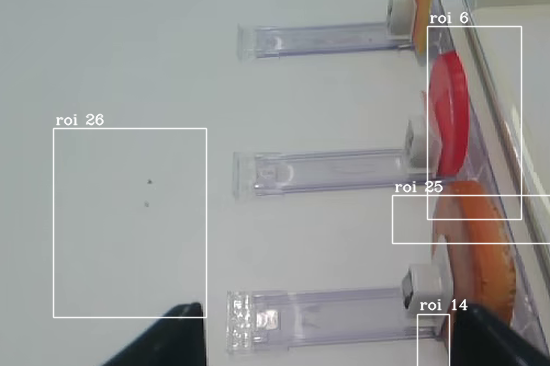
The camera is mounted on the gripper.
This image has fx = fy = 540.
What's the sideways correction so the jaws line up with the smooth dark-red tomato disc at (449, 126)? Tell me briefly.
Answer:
3.2 in right, roughly.
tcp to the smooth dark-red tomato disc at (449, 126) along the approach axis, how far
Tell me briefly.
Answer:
That'd be 9.0 in.
